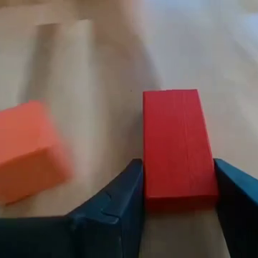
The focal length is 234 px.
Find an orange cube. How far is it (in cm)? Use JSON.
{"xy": [16, 152], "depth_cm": 8.4}
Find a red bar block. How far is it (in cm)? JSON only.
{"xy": [178, 146], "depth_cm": 10.1}
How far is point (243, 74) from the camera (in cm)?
14.4
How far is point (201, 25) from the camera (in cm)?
17.6
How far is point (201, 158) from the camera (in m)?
0.097
